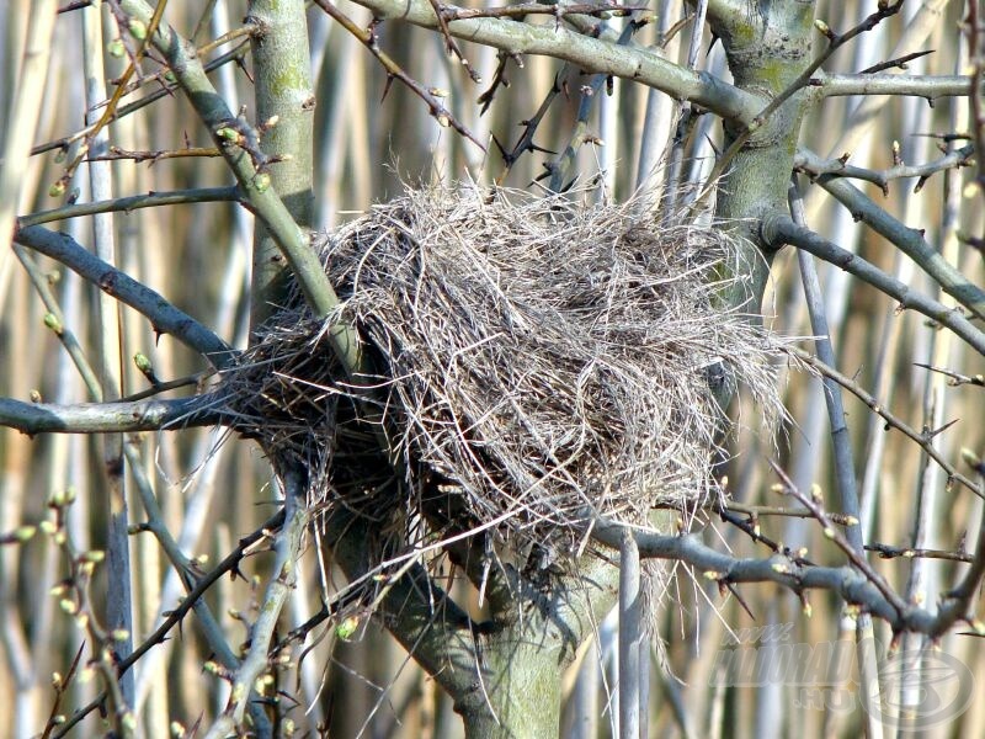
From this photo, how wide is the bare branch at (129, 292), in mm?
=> 8 mm.
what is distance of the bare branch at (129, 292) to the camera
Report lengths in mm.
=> 534 mm.
